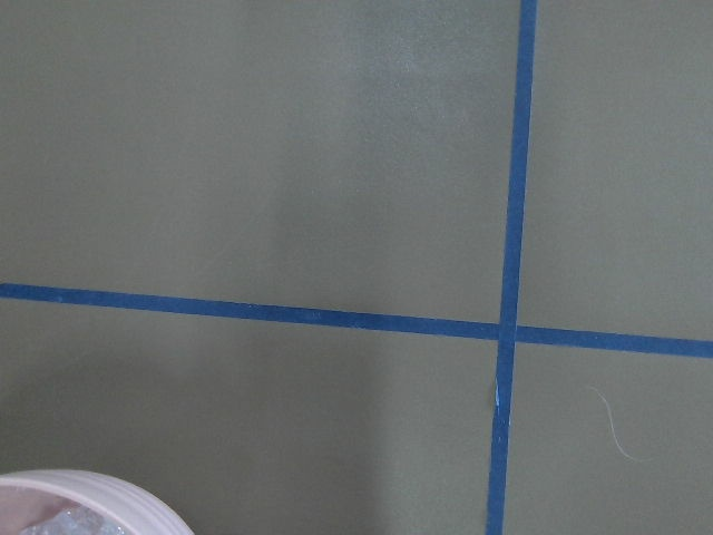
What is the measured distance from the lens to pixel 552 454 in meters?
0.310

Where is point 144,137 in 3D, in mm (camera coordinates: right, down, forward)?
(-142, -85, 341)

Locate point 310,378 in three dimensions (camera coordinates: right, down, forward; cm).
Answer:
(-3.0, 7.1, 32.3)

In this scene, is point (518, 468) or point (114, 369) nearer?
point (518, 468)

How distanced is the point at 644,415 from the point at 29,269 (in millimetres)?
400

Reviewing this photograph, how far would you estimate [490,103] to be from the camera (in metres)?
0.326

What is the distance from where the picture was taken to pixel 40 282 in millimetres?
340

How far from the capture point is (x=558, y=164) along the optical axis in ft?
1.053

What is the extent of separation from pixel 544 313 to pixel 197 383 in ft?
0.726

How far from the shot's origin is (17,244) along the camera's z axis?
13.50 inches

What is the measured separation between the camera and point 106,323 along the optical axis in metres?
0.335

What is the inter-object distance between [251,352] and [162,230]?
3.91 inches

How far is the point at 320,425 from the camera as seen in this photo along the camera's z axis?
0.321 meters

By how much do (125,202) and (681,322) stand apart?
357 millimetres

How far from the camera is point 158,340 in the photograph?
0.332 metres

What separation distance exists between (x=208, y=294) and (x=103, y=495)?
12.9 cm

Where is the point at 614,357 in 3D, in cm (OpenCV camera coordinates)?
(15.5, 5.5, 31.1)

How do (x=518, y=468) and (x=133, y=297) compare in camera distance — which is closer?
(x=518, y=468)

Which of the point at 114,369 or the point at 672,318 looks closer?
the point at 672,318

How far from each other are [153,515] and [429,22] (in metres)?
0.326

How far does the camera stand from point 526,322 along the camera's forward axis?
0.316m
